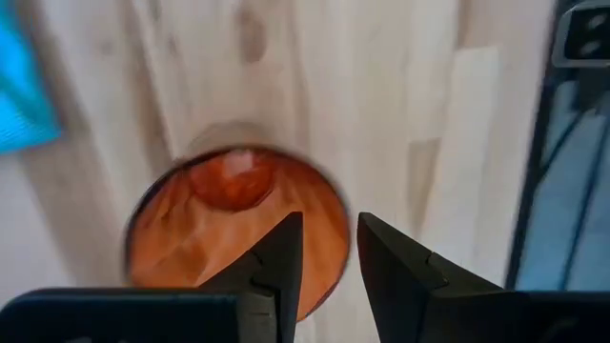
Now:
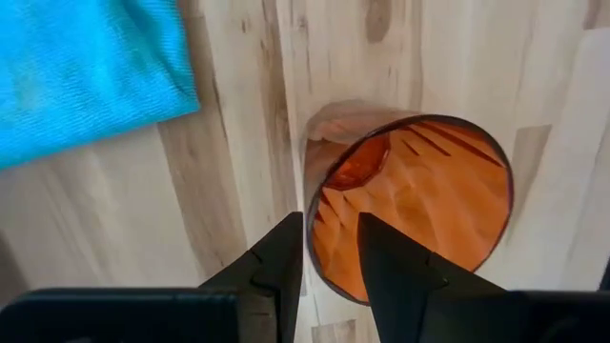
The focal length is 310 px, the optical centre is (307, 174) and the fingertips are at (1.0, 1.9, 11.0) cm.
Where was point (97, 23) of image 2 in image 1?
out of view
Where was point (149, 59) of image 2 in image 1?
out of view
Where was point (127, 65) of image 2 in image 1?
out of view
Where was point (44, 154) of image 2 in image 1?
out of view
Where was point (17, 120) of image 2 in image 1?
out of view
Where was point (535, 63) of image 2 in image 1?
[416, 81]
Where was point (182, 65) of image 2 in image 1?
[30, 92]
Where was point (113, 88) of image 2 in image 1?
out of view
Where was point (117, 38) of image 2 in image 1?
out of view
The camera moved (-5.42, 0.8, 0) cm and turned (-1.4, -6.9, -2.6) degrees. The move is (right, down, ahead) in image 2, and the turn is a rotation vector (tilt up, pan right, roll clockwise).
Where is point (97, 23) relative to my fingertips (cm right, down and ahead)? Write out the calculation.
Match in image 1: out of view, so can't triangulate
Depth by eye ≈ 16.6 cm
Right of the camera ≈ -11.4 cm
Down from the camera ≈ -8.2 cm
Offset = (right, down, depth) - fingertips = (-11.4, -8.2, 16.6) - (1.0, 1.9, 11.0) = (-12.4, -10.1, 5.6) cm
Between the fingers? no
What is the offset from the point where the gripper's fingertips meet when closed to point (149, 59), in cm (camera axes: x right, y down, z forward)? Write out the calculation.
Match in image 1: out of view, so can't triangulate
Depth by eye ≈ 17.8 cm
Right of the camera ≈ -9.2 cm
Down from the camera ≈ -6.7 cm
Offset = (right, down, depth) - fingertips = (-9.2, -6.7, 17.8) - (1.0, 1.9, 11.0) = (-10.2, -8.6, 6.8) cm
Between the fingers? no
